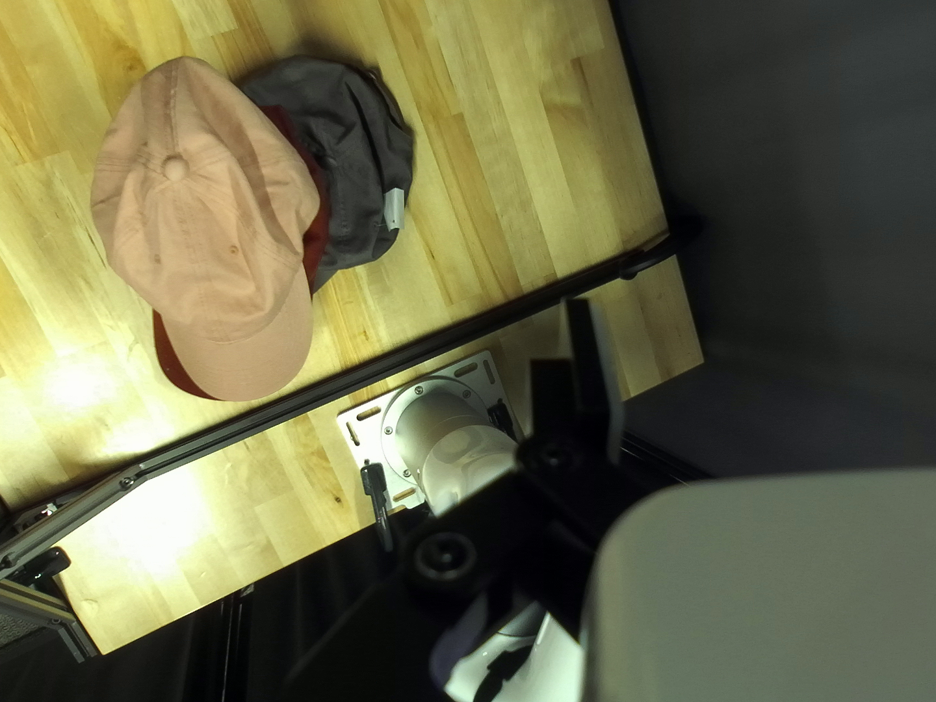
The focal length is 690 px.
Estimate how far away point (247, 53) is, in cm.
63.8
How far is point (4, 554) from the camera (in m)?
0.56
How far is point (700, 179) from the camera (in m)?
0.73
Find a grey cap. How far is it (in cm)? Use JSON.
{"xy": [333, 96], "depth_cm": 61.3}
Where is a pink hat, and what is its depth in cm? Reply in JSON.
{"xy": [203, 184], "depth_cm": 52.2}
